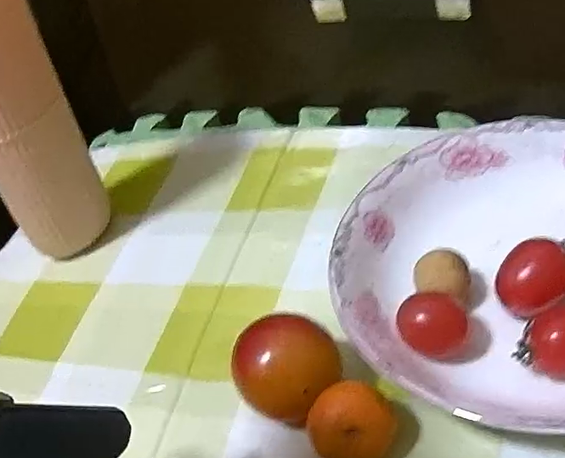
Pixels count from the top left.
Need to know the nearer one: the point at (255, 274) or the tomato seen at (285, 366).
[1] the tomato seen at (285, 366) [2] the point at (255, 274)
[1] the tomato seen at (285, 366)

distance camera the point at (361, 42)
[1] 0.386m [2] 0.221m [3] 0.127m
[1] 0.386m

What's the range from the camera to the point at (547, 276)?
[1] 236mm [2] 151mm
[1] 236mm

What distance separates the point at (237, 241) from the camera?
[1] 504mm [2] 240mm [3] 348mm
[3] 348mm

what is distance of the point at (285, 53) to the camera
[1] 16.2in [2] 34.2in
[1] 16.2in

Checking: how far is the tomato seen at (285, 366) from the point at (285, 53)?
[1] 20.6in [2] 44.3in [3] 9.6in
[3] 9.6in

